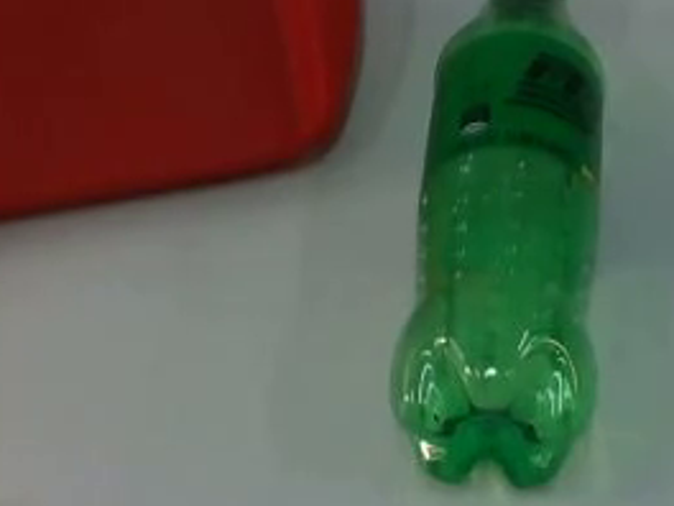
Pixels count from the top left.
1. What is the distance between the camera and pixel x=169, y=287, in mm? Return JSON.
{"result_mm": 559}
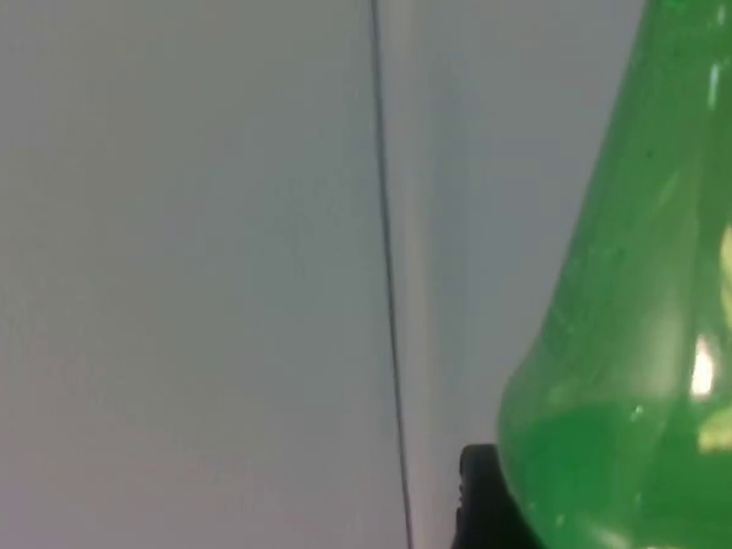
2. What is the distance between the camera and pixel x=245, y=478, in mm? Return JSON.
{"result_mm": 354}
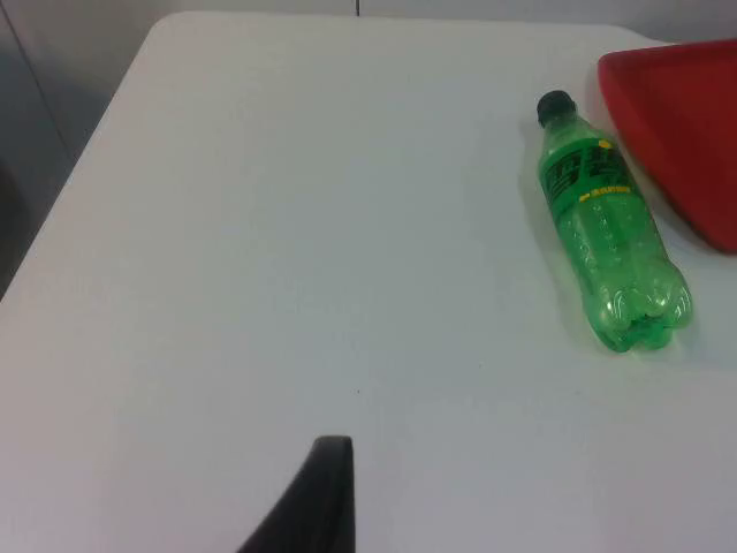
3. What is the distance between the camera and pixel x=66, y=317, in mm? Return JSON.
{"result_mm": 493}
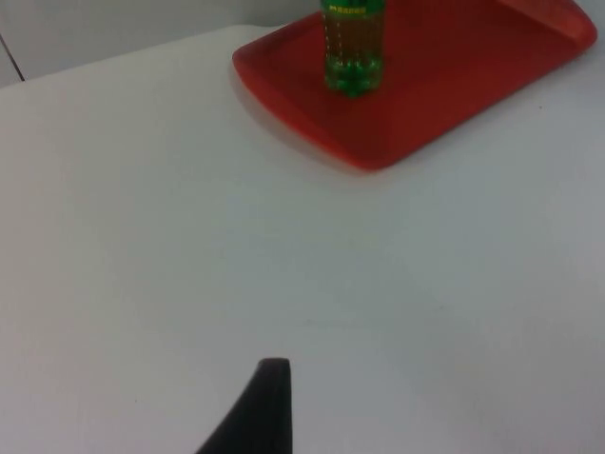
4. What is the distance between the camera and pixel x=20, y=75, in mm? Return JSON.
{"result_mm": 699}
